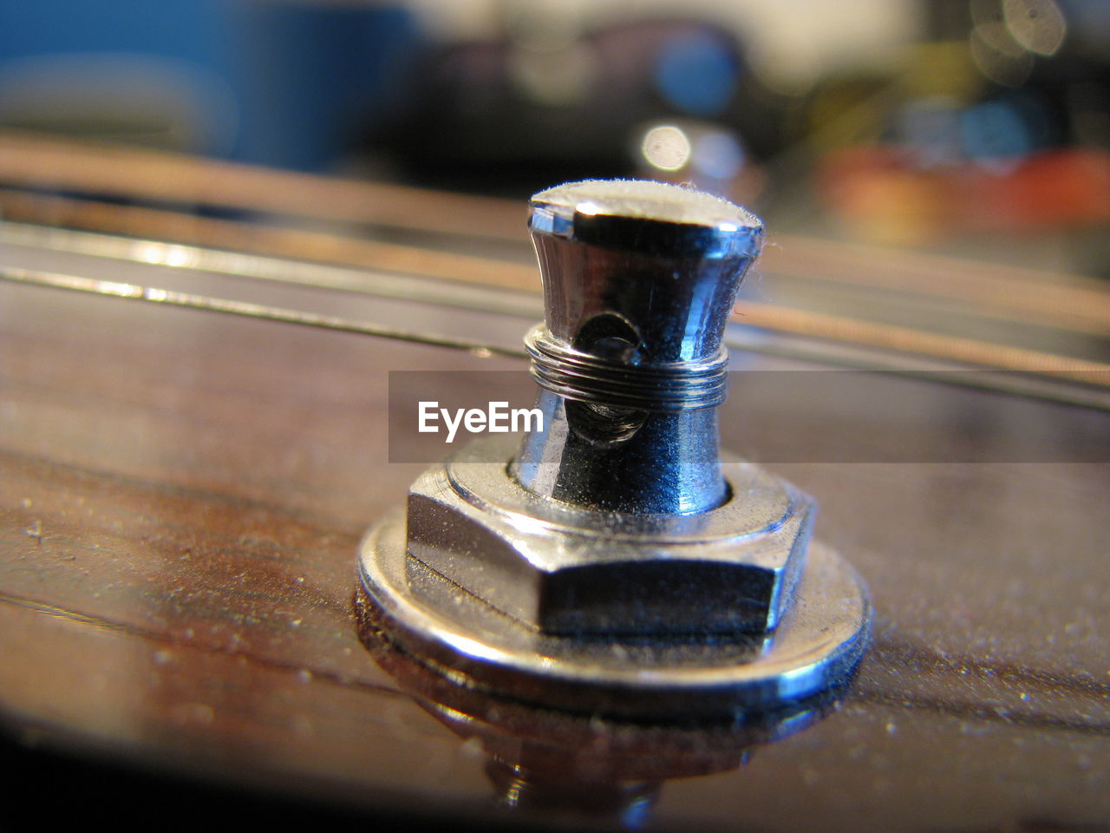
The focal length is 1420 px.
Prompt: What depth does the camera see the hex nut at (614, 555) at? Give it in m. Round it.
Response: 0.04 metres

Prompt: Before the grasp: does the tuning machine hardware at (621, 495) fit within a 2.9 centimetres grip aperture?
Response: Yep

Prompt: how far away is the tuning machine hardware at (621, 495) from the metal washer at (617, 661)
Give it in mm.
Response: 6 millimetres

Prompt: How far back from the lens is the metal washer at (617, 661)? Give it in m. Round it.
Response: 0.04 metres

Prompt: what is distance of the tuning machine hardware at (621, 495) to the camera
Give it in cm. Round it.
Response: 4 centimetres

